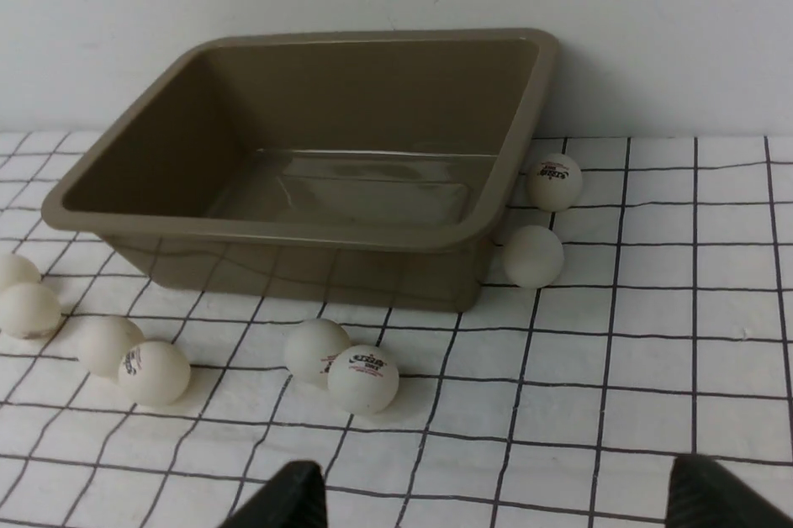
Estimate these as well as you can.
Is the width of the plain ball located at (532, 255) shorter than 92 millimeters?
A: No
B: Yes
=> B
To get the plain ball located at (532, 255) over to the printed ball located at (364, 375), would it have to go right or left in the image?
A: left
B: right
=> A
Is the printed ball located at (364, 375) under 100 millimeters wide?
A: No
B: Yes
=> B
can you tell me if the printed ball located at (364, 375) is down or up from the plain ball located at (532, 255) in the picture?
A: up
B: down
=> B
